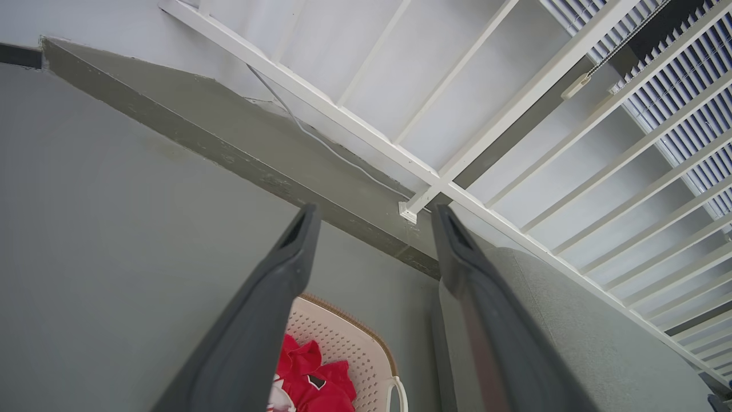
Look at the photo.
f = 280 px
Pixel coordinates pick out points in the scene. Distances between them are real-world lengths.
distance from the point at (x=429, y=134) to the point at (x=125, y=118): 90.6 cm
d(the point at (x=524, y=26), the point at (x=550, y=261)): 81.8 cm
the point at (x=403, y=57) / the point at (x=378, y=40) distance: 28.7 cm
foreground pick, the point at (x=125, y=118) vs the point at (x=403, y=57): the point at (x=125, y=118)
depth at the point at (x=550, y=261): 103.6 cm
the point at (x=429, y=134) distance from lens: 105.1 cm
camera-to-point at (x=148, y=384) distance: 37.2 cm
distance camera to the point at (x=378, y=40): 64.4 cm
